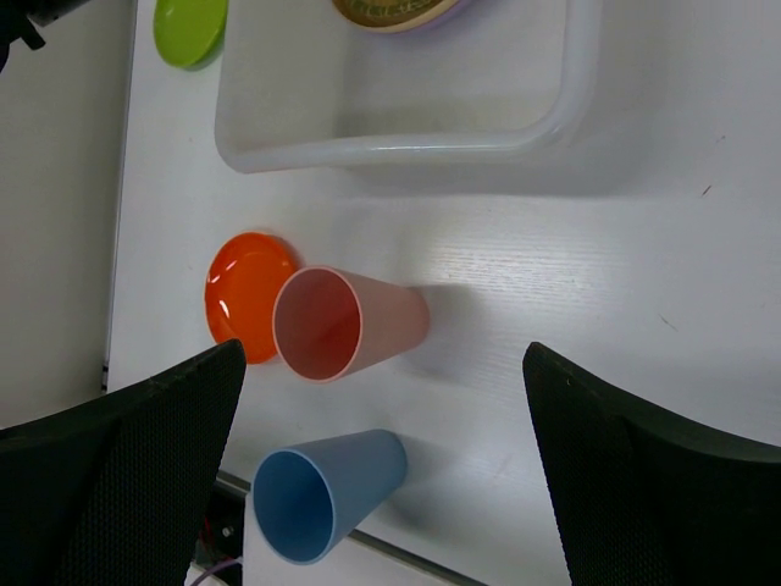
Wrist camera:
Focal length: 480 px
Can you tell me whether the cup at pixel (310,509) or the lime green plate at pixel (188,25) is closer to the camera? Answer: The cup.
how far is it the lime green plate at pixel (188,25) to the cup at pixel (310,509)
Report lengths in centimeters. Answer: It comes to 62.5 cm.
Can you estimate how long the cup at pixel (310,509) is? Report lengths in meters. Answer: Maybe 0.130 m.
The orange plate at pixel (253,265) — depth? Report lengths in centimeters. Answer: It's 55.9 cm away.
